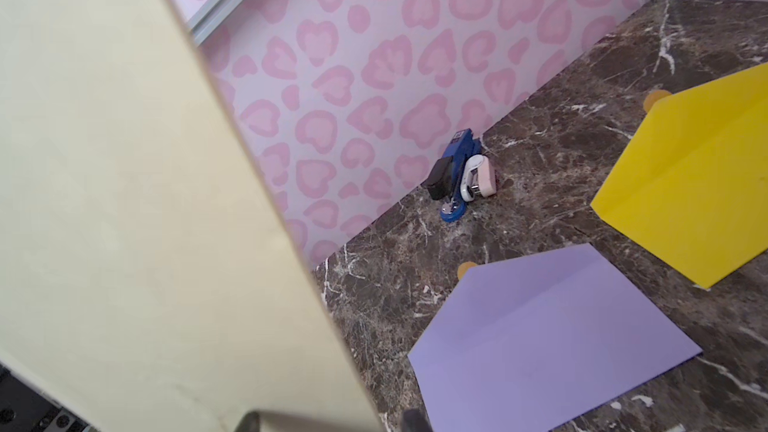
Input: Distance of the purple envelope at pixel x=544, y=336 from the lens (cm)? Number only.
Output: 37.5
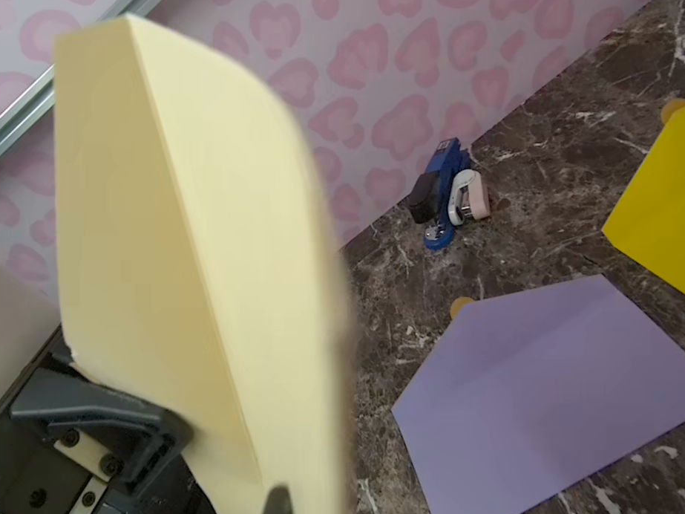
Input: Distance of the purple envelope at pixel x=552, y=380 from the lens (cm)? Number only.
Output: 40.8
